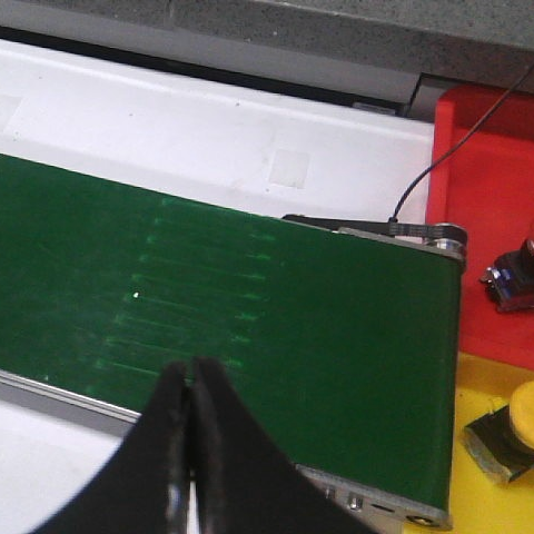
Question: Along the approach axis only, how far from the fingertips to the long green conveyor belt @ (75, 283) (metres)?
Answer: 0.212 meters

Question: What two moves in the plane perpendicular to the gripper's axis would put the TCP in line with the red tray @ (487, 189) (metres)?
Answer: 0.242 meters right, 0.035 meters down

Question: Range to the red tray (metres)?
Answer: 0.445 meters

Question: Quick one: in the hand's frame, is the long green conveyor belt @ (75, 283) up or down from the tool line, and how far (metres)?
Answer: 0.063 meters down

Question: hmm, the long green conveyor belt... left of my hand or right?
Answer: left

